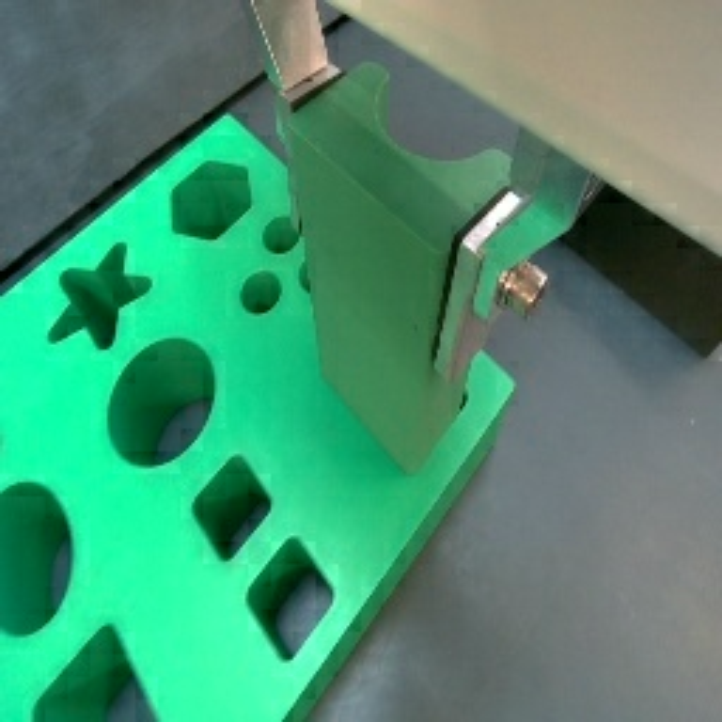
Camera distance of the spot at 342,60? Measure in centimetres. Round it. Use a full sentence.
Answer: In this image, the depth of the spot at 342,60 is roughly 39 cm.
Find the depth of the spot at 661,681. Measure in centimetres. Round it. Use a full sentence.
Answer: The distance between the lens and the spot at 661,681 is 19 cm.
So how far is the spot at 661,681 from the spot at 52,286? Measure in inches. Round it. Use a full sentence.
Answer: The spot at 661,681 and the spot at 52,286 are 13 in apart.
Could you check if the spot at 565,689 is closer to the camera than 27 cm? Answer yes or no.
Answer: yes
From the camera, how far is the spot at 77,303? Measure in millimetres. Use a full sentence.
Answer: In camera coordinates, the spot at 77,303 has a depth of 250 mm.
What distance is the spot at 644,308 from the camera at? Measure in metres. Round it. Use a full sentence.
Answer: The spot at 644,308 lies at roughly 0.27 m from the camera.
